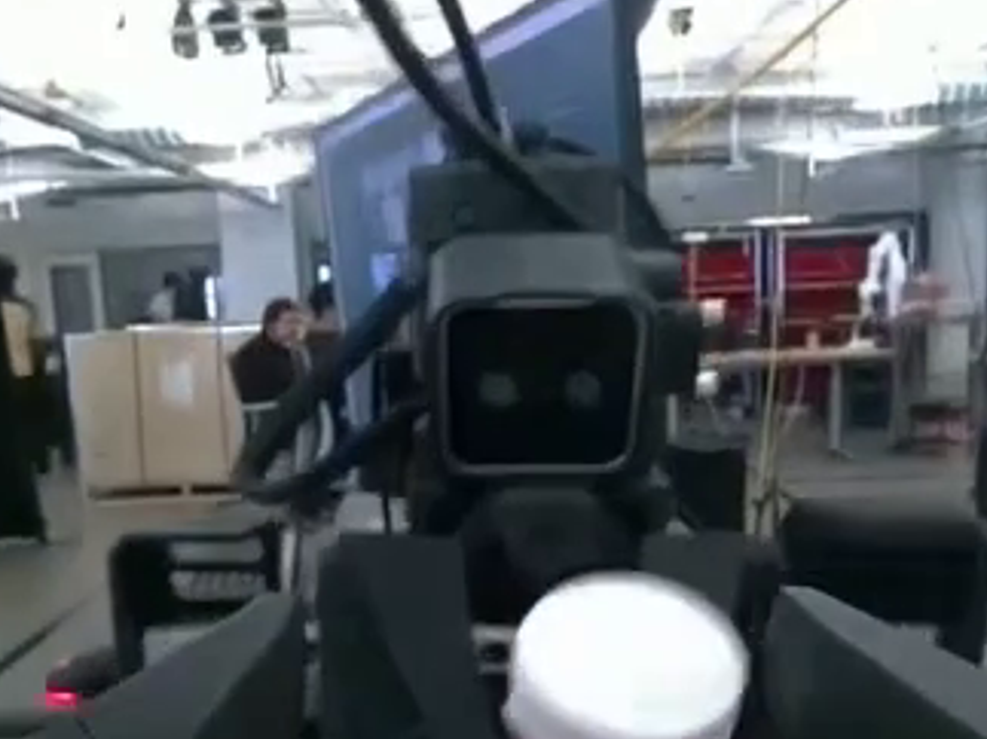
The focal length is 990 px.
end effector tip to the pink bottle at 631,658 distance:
1 cm
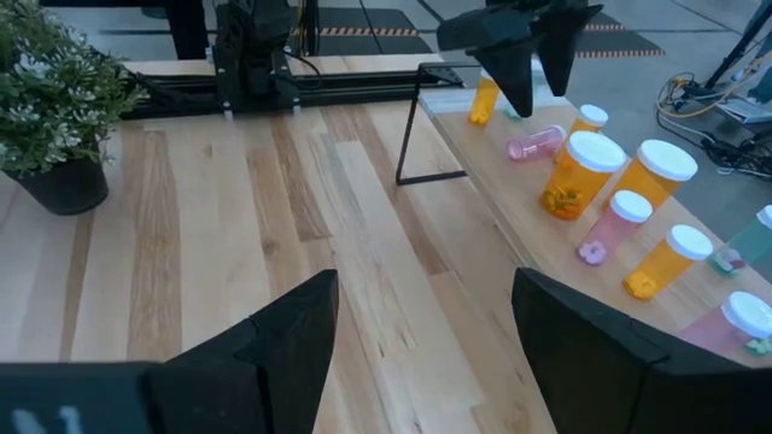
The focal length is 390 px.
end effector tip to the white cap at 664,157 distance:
30 cm
